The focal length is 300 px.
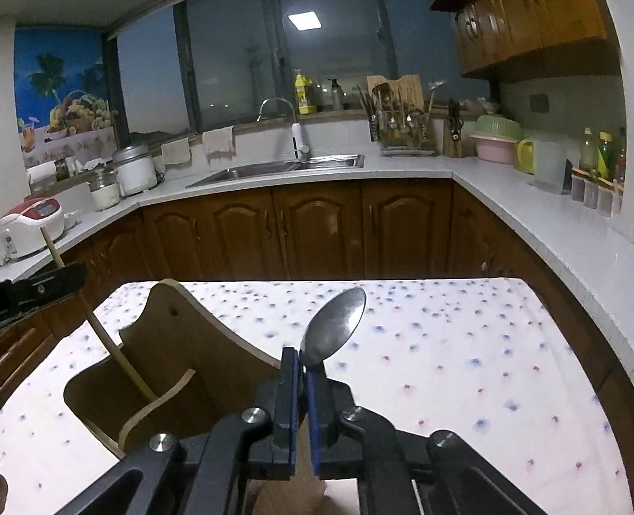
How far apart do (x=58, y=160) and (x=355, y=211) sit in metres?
1.719

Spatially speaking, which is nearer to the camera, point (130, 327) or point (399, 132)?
point (130, 327)

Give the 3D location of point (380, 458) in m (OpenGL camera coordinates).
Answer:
(0.016, -0.047, -0.058)

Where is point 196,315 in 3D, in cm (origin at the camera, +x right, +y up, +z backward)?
(-5.6, -2.7, -12.9)

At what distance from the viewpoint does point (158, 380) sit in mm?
164

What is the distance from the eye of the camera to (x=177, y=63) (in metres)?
1.603

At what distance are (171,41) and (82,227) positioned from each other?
59.52 inches

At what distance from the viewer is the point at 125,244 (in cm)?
120.5

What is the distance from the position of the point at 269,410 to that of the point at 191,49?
2.277m

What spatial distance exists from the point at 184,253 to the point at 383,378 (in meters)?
1.313

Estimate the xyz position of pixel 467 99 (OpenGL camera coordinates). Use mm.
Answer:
(901, 948, -1426)

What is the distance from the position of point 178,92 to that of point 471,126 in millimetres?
1850

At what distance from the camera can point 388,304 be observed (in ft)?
1.328

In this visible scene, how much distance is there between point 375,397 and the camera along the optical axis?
0.873ft

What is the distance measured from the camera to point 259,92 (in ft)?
5.402

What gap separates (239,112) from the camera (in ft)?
5.629

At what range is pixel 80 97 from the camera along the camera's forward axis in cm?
136.6

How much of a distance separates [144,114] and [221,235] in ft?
4.600

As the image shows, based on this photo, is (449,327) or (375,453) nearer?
(375,453)

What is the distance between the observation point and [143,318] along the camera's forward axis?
0.477 feet

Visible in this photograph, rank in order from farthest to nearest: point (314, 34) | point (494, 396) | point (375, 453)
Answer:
point (314, 34) → point (494, 396) → point (375, 453)

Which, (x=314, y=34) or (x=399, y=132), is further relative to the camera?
(x=314, y=34)

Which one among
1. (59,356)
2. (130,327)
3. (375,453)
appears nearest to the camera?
(375,453)
